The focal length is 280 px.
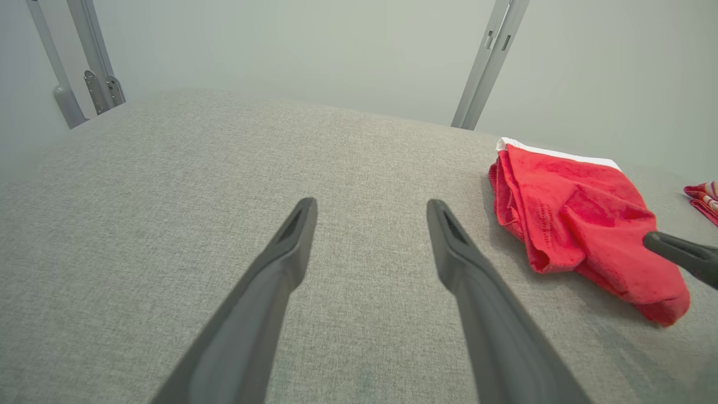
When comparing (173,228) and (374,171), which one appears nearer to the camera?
(173,228)

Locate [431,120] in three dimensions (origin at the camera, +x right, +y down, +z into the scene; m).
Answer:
(0.195, -0.198, 0.775)

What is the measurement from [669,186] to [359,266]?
57.0 cm

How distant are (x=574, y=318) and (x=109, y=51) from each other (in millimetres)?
1118

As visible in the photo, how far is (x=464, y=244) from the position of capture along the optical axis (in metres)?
0.081

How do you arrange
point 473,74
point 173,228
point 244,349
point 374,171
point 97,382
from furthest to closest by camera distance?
point 473,74
point 374,171
point 173,228
point 97,382
point 244,349

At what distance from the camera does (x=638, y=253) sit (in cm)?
20.6

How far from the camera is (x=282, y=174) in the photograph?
0.898 ft

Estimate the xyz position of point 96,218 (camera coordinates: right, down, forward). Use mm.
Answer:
(-210, 23, 203)

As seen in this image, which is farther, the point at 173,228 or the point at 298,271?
the point at 173,228

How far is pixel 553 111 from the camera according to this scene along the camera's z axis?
29.45 inches

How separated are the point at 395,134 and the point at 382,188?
138 millimetres

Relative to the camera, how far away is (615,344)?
0.624ft

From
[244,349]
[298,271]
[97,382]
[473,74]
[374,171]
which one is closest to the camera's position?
[244,349]

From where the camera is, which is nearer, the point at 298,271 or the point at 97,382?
the point at 298,271

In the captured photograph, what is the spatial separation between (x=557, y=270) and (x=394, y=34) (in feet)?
2.074

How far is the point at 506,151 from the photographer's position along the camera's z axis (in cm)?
27.7

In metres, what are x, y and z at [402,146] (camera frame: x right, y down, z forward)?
(0.052, -0.058, 0.361)

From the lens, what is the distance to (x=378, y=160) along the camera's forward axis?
1.053ft

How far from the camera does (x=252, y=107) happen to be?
40.0 cm

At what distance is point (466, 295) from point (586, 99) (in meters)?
0.907

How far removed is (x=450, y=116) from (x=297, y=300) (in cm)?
71.6

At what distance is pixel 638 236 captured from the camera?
0.734ft
